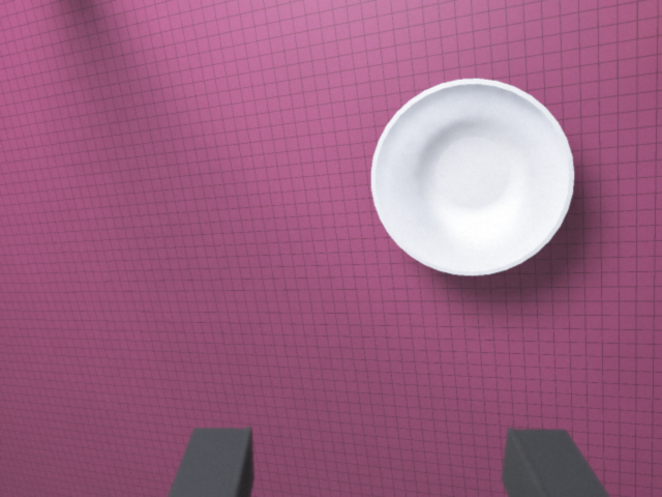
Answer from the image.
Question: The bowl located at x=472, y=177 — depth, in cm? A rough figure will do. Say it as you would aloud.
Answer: forty centimetres

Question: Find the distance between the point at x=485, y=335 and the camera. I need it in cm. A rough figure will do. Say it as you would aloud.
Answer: forty-four centimetres

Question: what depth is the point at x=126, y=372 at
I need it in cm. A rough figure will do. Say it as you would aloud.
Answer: fifty-nine centimetres

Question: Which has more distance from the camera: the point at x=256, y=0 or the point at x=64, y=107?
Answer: the point at x=64, y=107

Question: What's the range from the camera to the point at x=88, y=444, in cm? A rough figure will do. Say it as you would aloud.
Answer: sixty-five centimetres

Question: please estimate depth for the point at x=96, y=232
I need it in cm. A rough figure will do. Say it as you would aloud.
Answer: fifty-five centimetres

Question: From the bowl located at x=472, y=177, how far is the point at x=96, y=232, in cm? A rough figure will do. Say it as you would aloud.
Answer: thirty-eight centimetres

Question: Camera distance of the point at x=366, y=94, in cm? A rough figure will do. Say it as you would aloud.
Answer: forty-two centimetres

